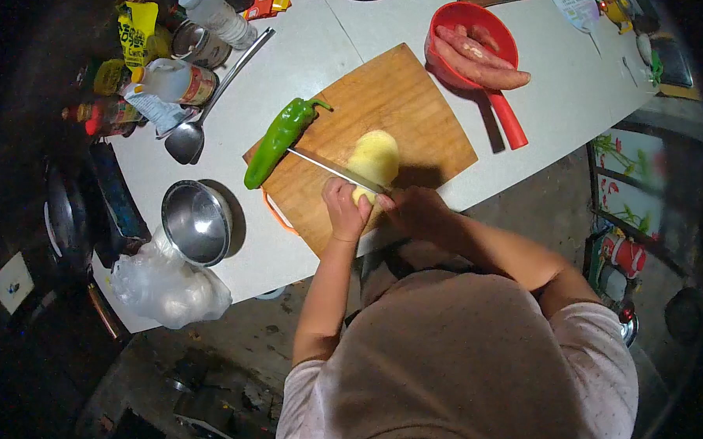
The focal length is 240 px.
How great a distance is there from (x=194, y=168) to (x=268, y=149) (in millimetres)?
222

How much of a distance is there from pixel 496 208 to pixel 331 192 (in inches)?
48.17

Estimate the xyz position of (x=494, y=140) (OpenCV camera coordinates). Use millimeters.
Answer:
(303, -166, 424)

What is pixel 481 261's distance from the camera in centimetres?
28.4

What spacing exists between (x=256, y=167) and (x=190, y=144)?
200mm

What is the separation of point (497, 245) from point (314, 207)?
338 mm

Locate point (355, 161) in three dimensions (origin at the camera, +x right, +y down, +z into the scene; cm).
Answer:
(0.7, -10.0, 40.6)

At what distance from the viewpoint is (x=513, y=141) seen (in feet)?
1.064

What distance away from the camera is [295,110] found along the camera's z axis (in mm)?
365

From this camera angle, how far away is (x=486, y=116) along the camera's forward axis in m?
0.410

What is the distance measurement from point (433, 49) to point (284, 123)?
0.286 metres

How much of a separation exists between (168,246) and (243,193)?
0.242 meters

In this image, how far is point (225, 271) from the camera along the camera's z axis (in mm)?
557

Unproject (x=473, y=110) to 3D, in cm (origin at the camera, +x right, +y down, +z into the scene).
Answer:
(25.1, -22.4, 40.9)

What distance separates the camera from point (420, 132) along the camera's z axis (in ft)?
1.359

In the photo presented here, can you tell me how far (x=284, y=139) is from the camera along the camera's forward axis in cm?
38.8

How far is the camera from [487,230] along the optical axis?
28.0cm

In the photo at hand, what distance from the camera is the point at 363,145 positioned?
0.396 metres
